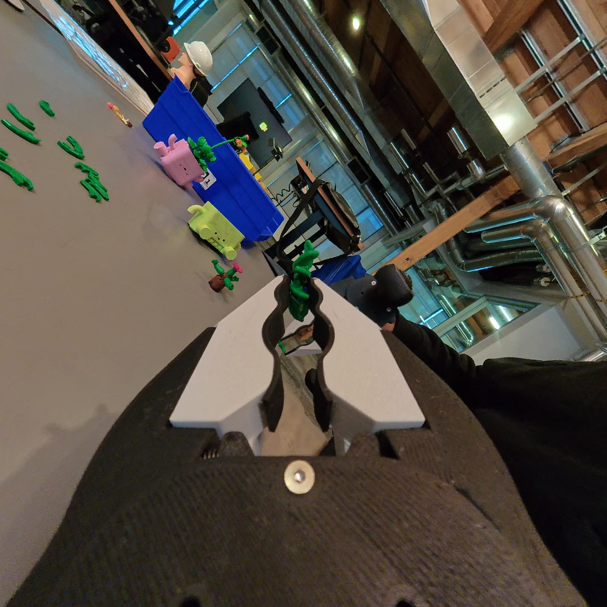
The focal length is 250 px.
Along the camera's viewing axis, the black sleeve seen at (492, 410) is 0.33 metres out.
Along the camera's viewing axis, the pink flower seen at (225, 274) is 0.28 metres out.
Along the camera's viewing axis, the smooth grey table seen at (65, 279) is 0.14 metres out.
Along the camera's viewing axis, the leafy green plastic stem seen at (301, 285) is 0.14 metres out.
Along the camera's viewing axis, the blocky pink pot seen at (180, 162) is 0.39 metres out.
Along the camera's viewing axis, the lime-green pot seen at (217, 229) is 0.34 metres out.
